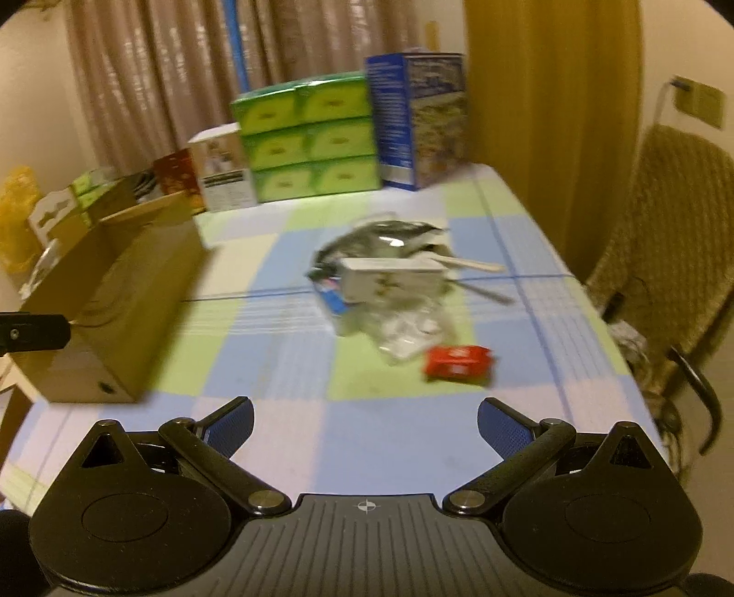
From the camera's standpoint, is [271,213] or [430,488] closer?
[430,488]

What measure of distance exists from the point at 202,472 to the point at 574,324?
0.398 metres

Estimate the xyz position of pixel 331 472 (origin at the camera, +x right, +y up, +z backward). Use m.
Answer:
(-0.027, -0.127, -0.263)

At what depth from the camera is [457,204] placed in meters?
0.590

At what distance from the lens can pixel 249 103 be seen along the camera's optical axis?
541 mm

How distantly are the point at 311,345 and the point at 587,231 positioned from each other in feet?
2.984

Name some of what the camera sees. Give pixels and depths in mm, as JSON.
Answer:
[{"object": "red packet", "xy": [459, 363], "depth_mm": 302}, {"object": "open cardboard box", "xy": [115, 294], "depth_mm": 315}, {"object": "small white box", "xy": [390, 280], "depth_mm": 374}]

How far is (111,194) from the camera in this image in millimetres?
1064

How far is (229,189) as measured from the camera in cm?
67.9

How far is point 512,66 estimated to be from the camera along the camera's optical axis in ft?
1.866

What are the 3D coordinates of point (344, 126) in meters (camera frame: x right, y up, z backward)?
(-0.038, 0.364, -0.579)

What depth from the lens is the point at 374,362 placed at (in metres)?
0.351

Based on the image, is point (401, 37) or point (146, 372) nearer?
point (146, 372)

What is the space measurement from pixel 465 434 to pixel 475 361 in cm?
6.7

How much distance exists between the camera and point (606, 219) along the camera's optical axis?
0.812m

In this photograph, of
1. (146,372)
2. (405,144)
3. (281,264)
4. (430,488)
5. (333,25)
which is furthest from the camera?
(333,25)

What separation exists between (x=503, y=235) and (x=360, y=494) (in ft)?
1.406

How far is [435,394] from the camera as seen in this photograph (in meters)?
0.310
